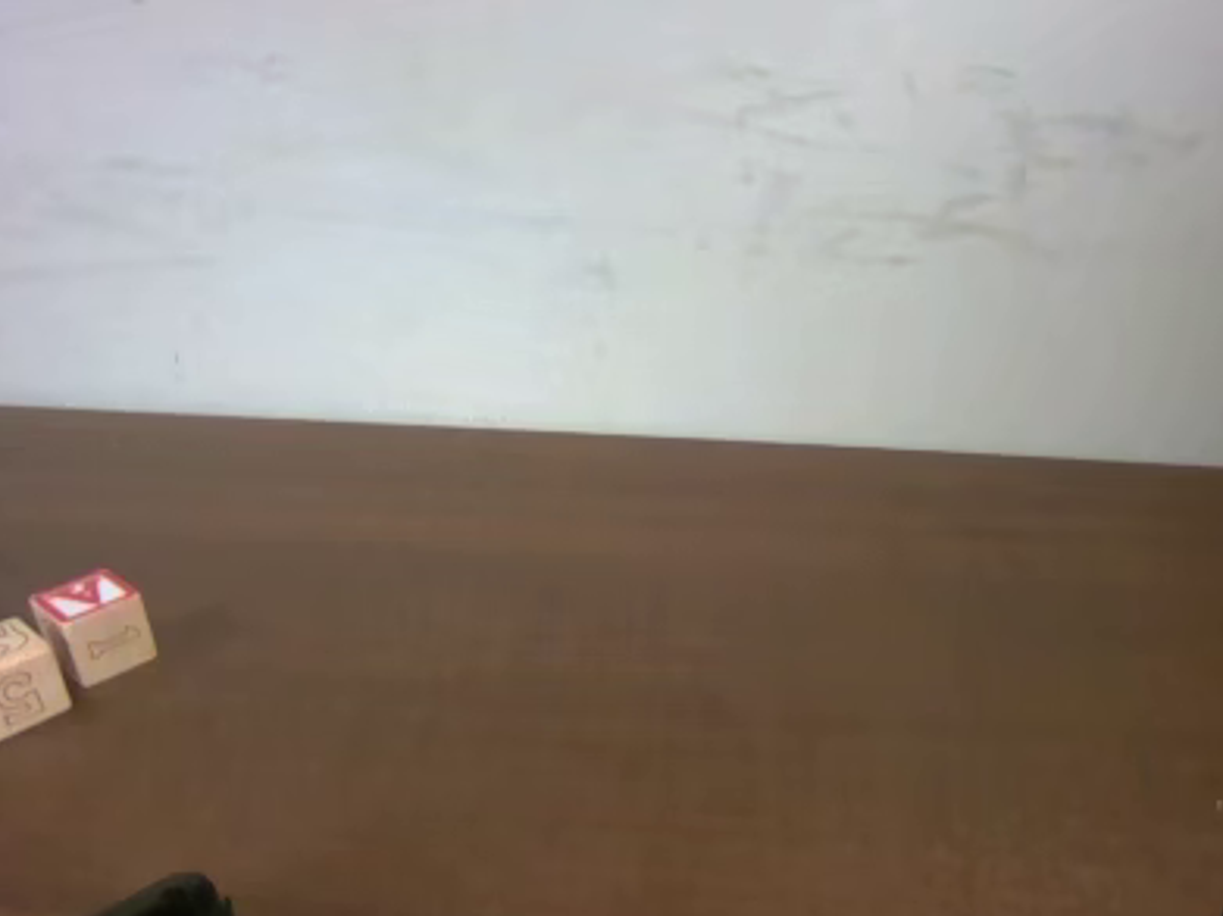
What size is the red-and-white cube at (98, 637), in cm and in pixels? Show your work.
Actual size ≈ 4.1 cm
Opposite edges: (76, 579), (113, 675)
Size in pixels = sqrt((113 - 76)^2 + (675 - 579)^2) = 103 px
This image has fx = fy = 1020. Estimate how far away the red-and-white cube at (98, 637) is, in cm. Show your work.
Depth = focal length * actual size / size in pixels = 1020 * 4.1 / 103 = 40.6 cm
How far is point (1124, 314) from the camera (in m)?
0.59
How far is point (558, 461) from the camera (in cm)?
59.6
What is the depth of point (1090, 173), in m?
0.55
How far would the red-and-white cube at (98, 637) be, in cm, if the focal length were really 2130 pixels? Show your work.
Depth = focal length * actual size / size in pixels = 2130 * 4.1 / 103 = 84.8 cm
